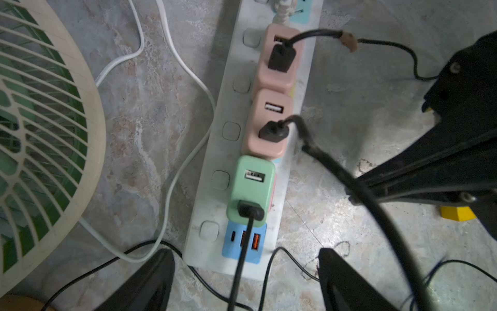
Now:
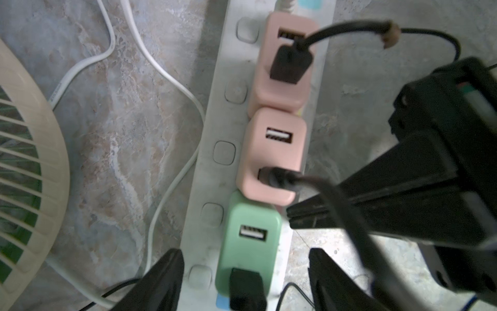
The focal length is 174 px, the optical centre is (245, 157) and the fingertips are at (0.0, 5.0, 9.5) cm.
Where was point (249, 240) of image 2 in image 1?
[251, 181]
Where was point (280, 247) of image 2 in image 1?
[275, 206]
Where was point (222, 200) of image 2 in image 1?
[229, 169]
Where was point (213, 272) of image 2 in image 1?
[220, 227]
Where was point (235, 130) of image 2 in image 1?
[240, 114]
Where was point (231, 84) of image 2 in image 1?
[237, 78]
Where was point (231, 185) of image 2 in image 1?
[236, 156]
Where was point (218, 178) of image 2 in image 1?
[226, 151]
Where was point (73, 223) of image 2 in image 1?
[101, 191]
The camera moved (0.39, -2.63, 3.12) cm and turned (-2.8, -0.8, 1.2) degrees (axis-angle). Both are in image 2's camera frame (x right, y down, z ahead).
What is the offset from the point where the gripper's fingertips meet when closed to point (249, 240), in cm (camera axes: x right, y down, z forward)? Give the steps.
Match in image 1: (251, 181)
Lens distortion: small
With the camera's turn undone = (251, 181) rotated by (2.8, 0.8, -1.2) degrees = (254, 172)
Parallax in y = 172 - 240 = -68 px
Pixels from centre = 172 - 157 = 15 px
Depth = (focal length * move down - pixels from centre * move ahead) / parallax = (174 * (-2.63) - 15 * 3.12) / (-68) = (-457.62 - 46.8) / (-68) = -504.42 / (-68) = 7.4 cm
Right of the camera ~ 0.1 cm
Down from the camera ~ 3.3 cm
Offset = (right, down, depth) - fingertips = (0.1, 3.3, 7.4) - (0.0, 5.0, 9.5) = (0.1, -1.7, -2.1) cm
If I closed now, would that point be between the fingertips? no
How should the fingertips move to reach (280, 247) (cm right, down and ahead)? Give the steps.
Match in image 1: (275, 206)
Lens distortion: small
With the camera's turn undone = (275, 206) rotated by (2.8, 0.8, -1.2) degrees = (278, 196)
Parallax in y = 196 - 247 = -51 px
Pixels from centre = 196 - 157 = 39 px
Depth = (focal length * move down - pixels from centre * move ahead) / parallax = (174 * (-2.63) - 39 * 3.12) / (-51) = (-457.62 - 121.68) / (-51) = -579.3 / (-51) = 11.4 cm
Right of the camera ~ 2.3 cm
Down from the camera ~ 5.5 cm
Offset = (right, down, depth) - fingertips = (2.3, 5.5, 11.4) - (0.0, 5.0, 9.5) = (2.3, 0.5, 1.9) cm
If I closed now, would that point be between the fingertips? maybe
